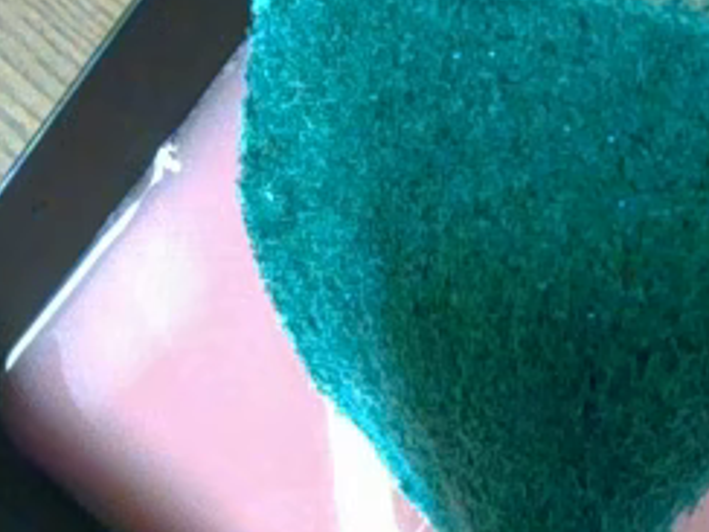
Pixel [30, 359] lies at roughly 241 millimeters from the camera.
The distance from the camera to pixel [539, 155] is 74 millimeters.
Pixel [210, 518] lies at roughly 236 millimeters from the camera.
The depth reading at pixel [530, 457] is 76 millimeters.
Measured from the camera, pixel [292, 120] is 82 millimeters away.
